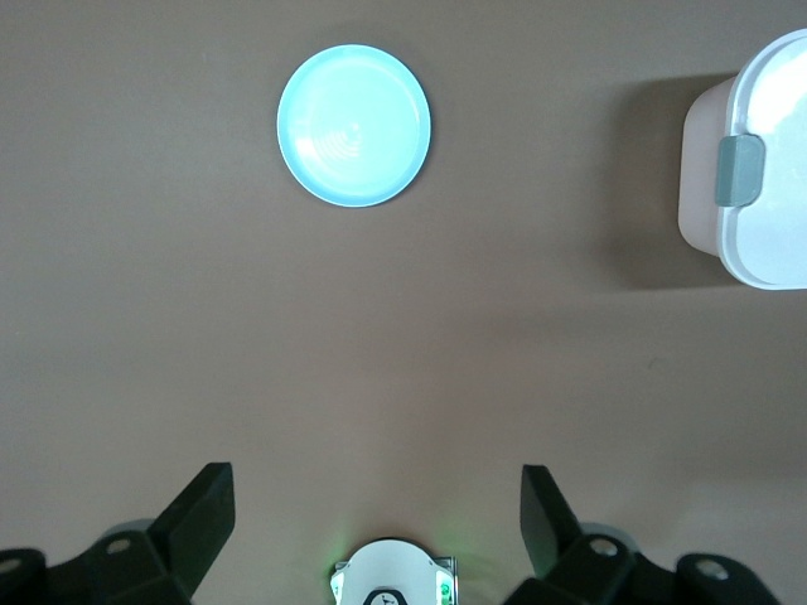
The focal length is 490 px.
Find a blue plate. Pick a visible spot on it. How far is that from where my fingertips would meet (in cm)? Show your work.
Where the fingertips would meet: at (376, 492), depth ~ 16.4 cm
Blue plate: at (354, 122), depth ~ 58.9 cm
Forward = object depth - fingertip depth = 58.9 - 16.4 = 42.5 cm
Right of the fingertips ~ -5.3 cm
Down from the fingertips ~ -28.6 cm
Total distance = sqrt(forward**2 + right**2 + down**2) = sqrt(42.5**2 + (-5.3)**2 + (-28.6)**2) = 51.5 cm
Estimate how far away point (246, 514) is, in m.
0.739
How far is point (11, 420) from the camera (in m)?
0.709
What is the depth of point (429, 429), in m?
0.697
